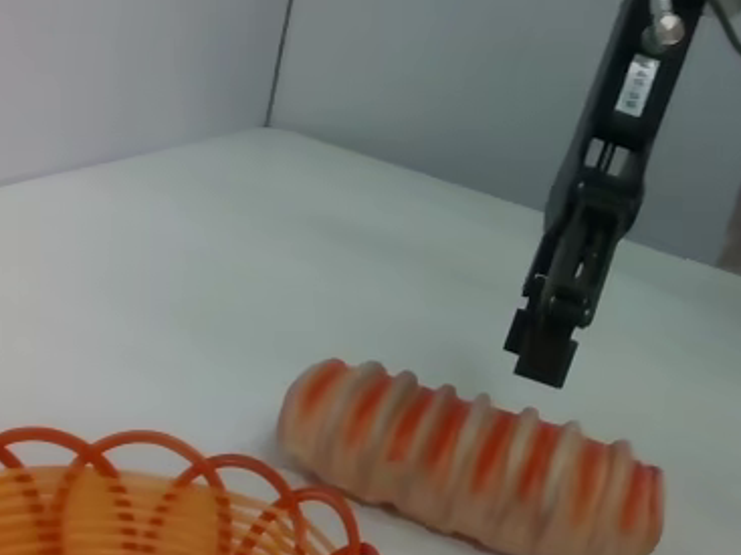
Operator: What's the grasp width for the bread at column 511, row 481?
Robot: Around 45 millimetres
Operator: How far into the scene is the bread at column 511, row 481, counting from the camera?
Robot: Around 412 millimetres
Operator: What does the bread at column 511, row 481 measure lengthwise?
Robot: Around 139 millimetres
